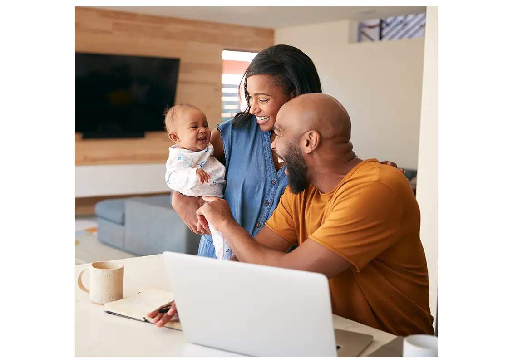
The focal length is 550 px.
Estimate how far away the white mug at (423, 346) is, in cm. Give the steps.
Edges: (402, 347), (439, 347)
Real size across the line of sight ≈ 6.4 cm
Apparent size = 439 − 402 = 37 px
Depth = focal length × real size / apparent size = 550 × 6.4 / 37 = 95.1 cm
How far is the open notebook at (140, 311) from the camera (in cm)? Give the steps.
Edges: (103, 305), (180, 324)
Real size across the line of sight ≈ 18.5 cm
Apparent size = √((180 − 103)² + (324 − 305)²) = 79 px
Depth = focal length × real size / apparent size = 550 × 18.5 / 79 = 128.8 cm
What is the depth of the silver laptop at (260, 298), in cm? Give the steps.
Edges: (173, 298), (333, 322)
Real size across the line of sight ≈ 29.4 cm
Apparent size = √((333 − 173)² + (322 − 298)²) = 162 px
Depth = focal length × real size / apparent size = 550 × 29.4 / 162 = 99.8 cm
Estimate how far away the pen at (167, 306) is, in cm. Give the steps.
Edges: (157, 311), (173, 302)
Real size across the line of sight ≈ 4.0 cm
Apparent size = √((173 − 157)² + (311 − 302)²) = 18 px
Depth = focal length × real size / apparent size = 550 × 4.0 / 18 = 122.2 cm
